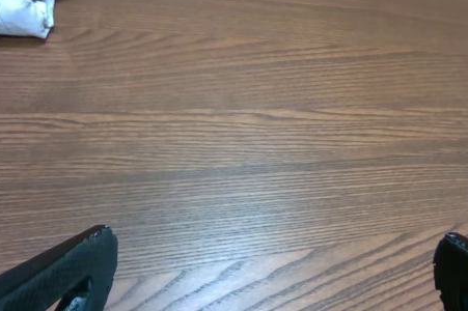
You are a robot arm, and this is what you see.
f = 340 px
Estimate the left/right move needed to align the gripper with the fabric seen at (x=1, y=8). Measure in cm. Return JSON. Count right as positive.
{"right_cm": -26.5}
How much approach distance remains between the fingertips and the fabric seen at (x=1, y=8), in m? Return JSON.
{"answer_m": 0.264}
